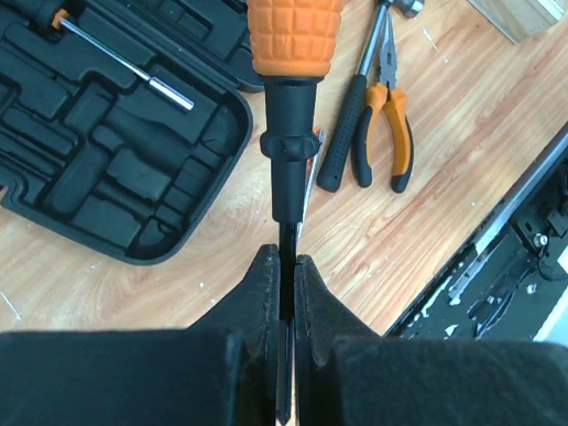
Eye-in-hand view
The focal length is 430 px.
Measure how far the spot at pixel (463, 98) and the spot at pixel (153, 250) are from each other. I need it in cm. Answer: 33.6cm
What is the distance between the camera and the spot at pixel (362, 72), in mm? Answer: 375mm
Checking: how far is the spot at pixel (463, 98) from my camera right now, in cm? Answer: 43.1cm
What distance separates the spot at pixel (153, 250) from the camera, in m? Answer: 0.297m
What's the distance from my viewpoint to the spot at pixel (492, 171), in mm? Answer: 437mm
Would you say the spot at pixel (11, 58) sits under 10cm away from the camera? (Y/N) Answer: N
